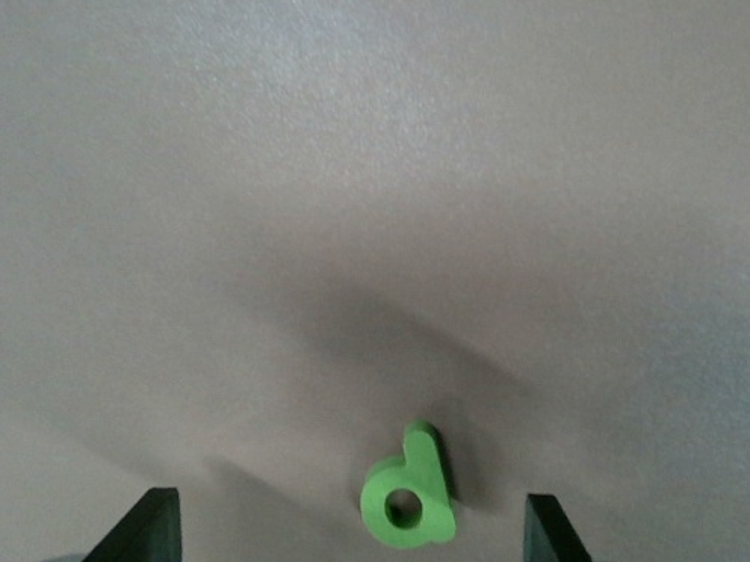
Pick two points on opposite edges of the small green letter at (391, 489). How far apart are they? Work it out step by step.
True size: about 2.3 cm
Edge pixels: (362, 495), (445, 478)
Size in the image = sqrt((445 - 362)^2 + (495 - 478)^2) = 85 px
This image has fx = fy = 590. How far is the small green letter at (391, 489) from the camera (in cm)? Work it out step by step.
Depth = focal length * true size / size in the image = 590 * 2.3 / 85 = 16.0 cm
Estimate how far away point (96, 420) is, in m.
0.169
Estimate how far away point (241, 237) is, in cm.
15.5
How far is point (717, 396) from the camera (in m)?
0.149
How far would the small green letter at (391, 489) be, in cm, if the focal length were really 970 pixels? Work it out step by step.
Depth = focal length * true size / size in the image = 970 * 2.3 / 85 = 26.2 cm
